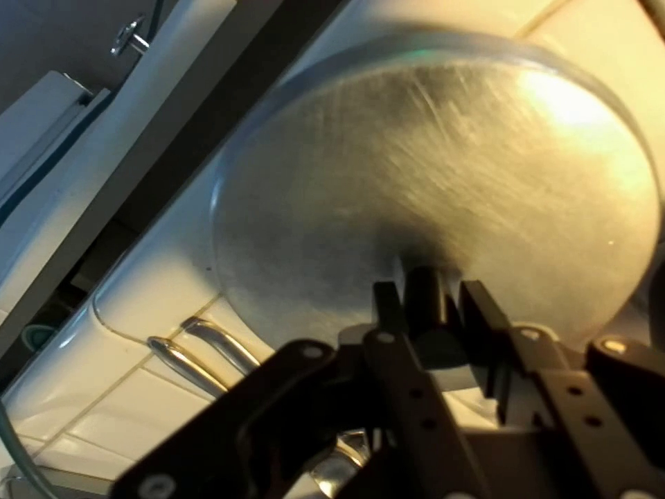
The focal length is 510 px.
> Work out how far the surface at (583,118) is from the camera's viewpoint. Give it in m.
The depth is 0.136 meters.
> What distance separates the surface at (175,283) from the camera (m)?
0.241 meters or so.
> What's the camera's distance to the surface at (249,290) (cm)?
18.9 centimeters from the camera.
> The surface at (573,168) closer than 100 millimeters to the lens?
no
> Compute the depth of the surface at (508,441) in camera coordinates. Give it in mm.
The depth is 93 millimeters.
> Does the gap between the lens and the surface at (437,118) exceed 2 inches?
yes
